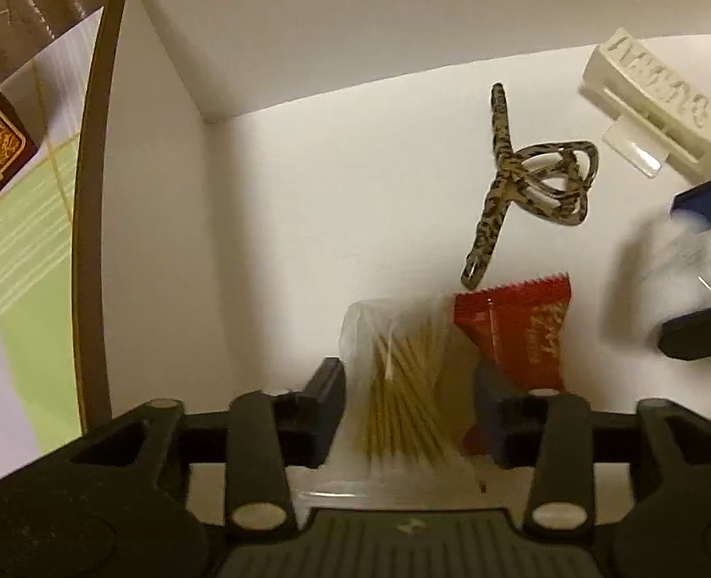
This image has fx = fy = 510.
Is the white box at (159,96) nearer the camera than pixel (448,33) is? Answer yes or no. yes
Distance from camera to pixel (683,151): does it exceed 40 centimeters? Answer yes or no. no
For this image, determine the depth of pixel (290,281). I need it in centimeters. 23.1 centimeters, roughly.
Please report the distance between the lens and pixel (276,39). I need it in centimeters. It's about 21.5 centimeters away.
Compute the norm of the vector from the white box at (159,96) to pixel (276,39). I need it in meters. Looks like 0.063 meters.
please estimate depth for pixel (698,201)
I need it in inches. Pixel (698,201) sits about 5.8 inches away.
